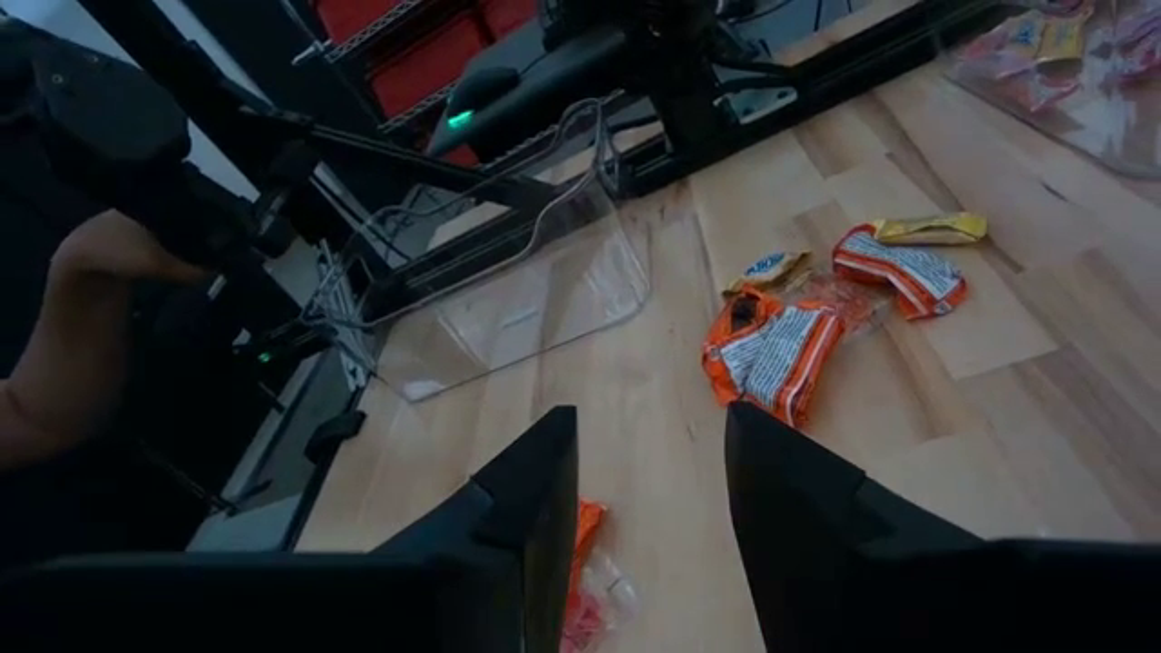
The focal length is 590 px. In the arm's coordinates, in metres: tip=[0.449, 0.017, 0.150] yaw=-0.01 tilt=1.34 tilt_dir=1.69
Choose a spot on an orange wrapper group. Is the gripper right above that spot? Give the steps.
Orange wrapper group: pixel (777, 349)
Spot straight below the gripper: below the image
Error right in the image ~ 0.024 m
Error up in the image ~ 0.155 m
Image right, in the arm's axes = (cos(yaw), sin(yaw)) = (cos(-0.01), sin(-0.01)) = (1.000, -0.010)
Image up, in the arm's axes = (-sin(yaw), cos(yaw)) = (0.010, 1.000)
Move = error right * image right + error up * image up = 0.024 * (1.000, -0.010) + 0.155 * (0.010, 1.000) = (0.026, 0.155) m
New position = tip + move = (0.449, 0.017) + (0.026, 0.155) = (0.475, 0.172) m
Distance to move = sqrt(0.026**2 + 0.155**2) = 0.157 m
Lined up (within 0.02 m)? 0.157 >= 0.02, so no
